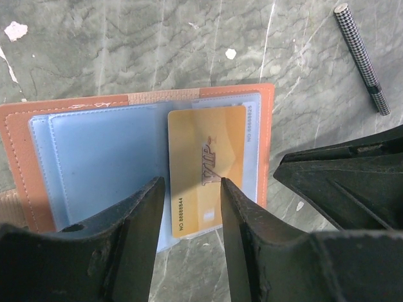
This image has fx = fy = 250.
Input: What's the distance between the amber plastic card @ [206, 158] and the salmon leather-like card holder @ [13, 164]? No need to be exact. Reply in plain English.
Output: The real-world distance between the amber plastic card @ [206, 158] and the salmon leather-like card holder @ [13, 164] is approximately 10 cm.
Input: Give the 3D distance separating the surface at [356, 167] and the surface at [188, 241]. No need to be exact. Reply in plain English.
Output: A string stretched from the surface at [356, 167] to the surface at [188, 241] would measure 12 cm.
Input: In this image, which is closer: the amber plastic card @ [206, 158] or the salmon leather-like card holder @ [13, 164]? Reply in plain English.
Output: The amber plastic card @ [206, 158] and the salmon leather-like card holder @ [13, 164] differ in depth, and the closer of them is the salmon leather-like card holder.
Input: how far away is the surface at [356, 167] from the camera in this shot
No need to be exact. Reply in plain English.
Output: In camera coordinates, the surface at [356, 167] has a depth of 15 cm.
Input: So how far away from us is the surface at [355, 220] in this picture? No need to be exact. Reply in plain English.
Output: The distance from the camera to the surface at [355, 220] is 16 cm.
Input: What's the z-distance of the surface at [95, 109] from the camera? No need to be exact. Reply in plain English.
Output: The z-distance from the camera to the surface at [95, 109] is 13 cm.
